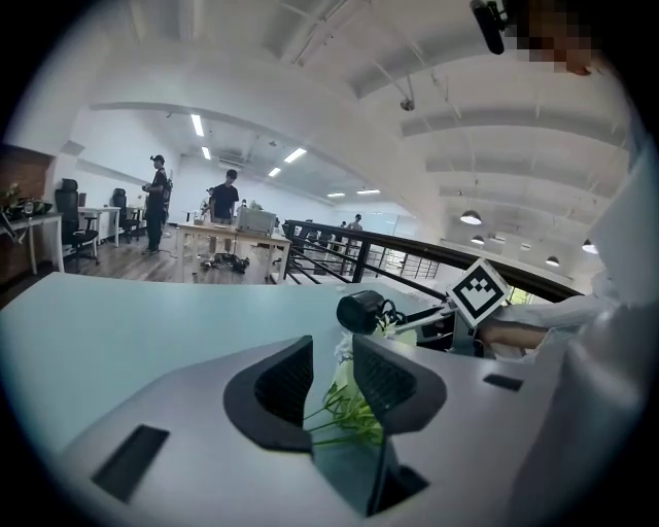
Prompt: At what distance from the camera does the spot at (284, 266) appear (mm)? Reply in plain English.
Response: The camera is separated from the spot at (284, 266) by 1864 mm.

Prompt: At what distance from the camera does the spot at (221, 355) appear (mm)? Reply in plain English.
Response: The camera is separated from the spot at (221, 355) by 164 mm.

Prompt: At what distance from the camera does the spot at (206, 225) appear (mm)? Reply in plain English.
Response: The camera is separated from the spot at (206, 225) by 1383 mm.

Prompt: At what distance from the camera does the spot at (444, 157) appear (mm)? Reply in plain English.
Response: The camera is separated from the spot at (444, 157) by 3010 mm.

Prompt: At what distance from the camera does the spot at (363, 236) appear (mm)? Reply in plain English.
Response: The camera is separated from the spot at (363, 236) by 1076 mm.

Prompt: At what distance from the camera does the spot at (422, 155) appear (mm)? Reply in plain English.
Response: The camera is separated from the spot at (422, 155) by 3292 mm.

